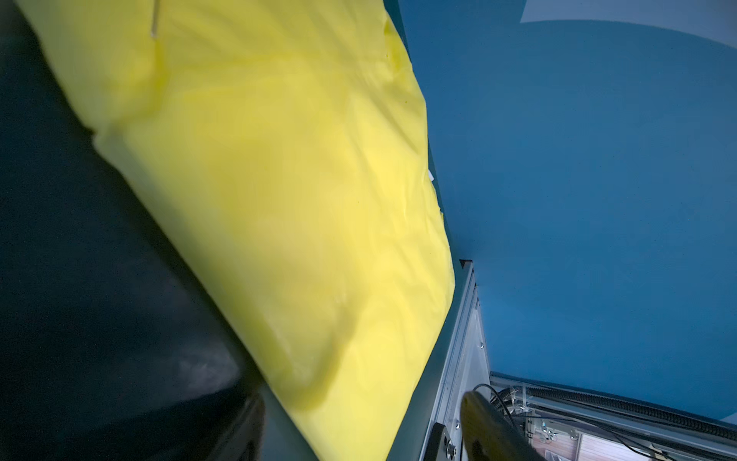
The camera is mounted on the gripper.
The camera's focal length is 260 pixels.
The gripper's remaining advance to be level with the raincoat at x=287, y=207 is 3 centimetres.
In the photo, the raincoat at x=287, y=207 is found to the left of the gripper.
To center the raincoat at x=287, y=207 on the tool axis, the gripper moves 3 centimetres left and 5 centimetres up.
